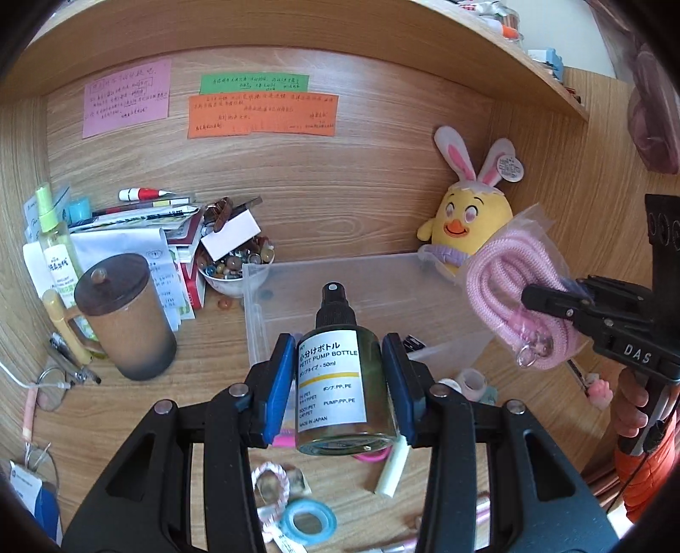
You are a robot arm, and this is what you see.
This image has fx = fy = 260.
which nearer the brown lidded mug @ (123, 315) or the yellow bunny plush @ (468, 221): the brown lidded mug
the white tube @ (393, 468) z-depth: 6.8 inches
nearer the camera, point (292, 257) or the green pump bottle @ (338, 379): the green pump bottle @ (338, 379)
